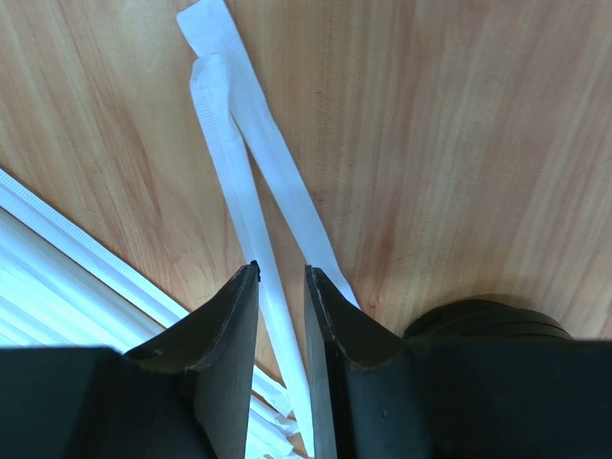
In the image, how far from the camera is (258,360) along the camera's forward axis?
20.5cm

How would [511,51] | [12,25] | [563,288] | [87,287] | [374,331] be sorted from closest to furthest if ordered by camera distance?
[374,331] < [12,25] < [511,51] < [87,287] < [563,288]

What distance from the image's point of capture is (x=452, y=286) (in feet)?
0.631

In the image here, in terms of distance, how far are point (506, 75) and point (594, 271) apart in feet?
0.367

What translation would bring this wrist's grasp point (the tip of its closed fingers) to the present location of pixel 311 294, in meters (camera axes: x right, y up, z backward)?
(0.011, -0.002, 0.033)

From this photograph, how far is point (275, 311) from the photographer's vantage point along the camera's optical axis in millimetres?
185

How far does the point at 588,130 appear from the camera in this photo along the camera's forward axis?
156 millimetres

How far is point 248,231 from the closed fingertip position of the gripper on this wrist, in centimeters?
2.4

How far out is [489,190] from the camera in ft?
0.543

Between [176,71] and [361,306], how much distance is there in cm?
12.7

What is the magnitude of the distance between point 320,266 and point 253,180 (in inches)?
1.93

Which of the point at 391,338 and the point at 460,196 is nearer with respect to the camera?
the point at 391,338

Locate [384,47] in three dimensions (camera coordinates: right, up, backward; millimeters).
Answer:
(25, 58, -131)

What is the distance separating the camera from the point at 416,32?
0.425ft

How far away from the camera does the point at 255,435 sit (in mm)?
234

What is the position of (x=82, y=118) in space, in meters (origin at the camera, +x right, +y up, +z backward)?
(-0.074, 0.037, -0.131)

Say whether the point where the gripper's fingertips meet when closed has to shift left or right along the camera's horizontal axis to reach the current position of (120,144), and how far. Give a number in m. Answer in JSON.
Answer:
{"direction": "left", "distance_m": 0.054}

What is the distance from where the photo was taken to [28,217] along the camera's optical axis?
144 mm

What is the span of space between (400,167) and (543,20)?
0.205ft

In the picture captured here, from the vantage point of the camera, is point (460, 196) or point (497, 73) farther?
point (460, 196)

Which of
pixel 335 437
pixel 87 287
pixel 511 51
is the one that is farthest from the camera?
pixel 87 287

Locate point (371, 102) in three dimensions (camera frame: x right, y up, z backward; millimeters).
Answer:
(22, 43, -140)

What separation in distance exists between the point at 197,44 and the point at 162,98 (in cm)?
2.1

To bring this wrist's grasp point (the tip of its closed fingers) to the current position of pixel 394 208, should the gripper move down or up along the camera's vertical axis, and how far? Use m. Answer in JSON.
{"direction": "up", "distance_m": 0.025}

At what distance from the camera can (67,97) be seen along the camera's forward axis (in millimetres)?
127

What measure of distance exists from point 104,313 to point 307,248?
9.2 centimetres

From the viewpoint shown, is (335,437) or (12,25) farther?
(12,25)
